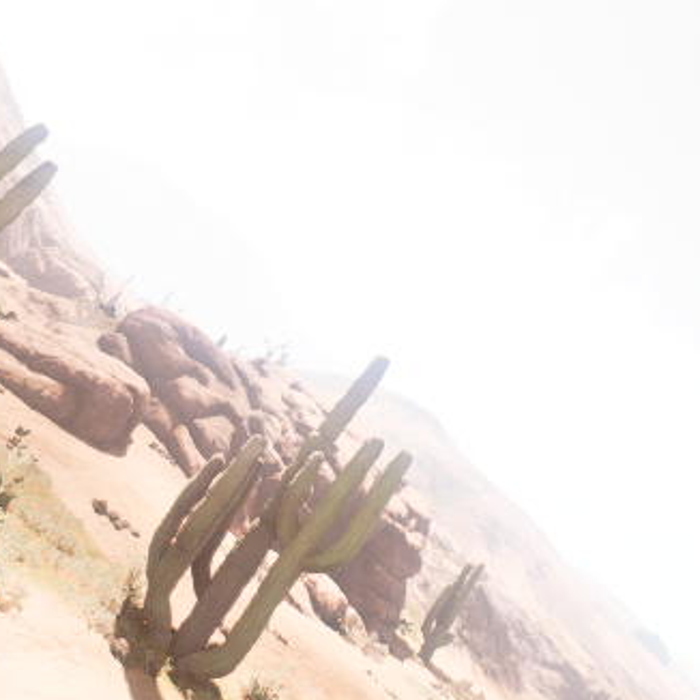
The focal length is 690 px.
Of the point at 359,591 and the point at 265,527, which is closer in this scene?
the point at 265,527

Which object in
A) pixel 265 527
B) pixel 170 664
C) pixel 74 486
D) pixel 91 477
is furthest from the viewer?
pixel 91 477

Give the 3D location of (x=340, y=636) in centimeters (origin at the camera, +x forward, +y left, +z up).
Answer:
(1602, 23, -608)

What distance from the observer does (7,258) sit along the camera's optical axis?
4559 centimetres

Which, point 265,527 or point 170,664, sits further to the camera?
point 265,527

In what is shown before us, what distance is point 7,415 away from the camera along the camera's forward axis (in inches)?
457

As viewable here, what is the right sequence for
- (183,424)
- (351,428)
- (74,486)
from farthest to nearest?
(351,428), (183,424), (74,486)

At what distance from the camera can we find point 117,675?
633 centimetres

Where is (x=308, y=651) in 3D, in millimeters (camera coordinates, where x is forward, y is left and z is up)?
(12264, 710, -4888)

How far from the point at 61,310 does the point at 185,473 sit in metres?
8.77

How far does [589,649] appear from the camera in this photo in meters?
68.3

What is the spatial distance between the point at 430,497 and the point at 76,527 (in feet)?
213

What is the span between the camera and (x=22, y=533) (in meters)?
7.20

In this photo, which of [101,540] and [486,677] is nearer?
[101,540]

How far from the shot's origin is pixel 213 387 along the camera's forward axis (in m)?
21.0

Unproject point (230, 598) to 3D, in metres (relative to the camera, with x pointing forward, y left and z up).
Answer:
(7.73, 1.27, -2.55)

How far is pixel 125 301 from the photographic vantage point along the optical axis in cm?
6307

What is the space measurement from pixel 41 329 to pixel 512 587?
59192 mm

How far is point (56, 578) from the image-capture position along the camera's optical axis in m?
7.21

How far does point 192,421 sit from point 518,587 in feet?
185

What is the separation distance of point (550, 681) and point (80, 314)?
1947 inches

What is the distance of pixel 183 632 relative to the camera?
7.61 metres

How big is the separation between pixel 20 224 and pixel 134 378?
127 ft
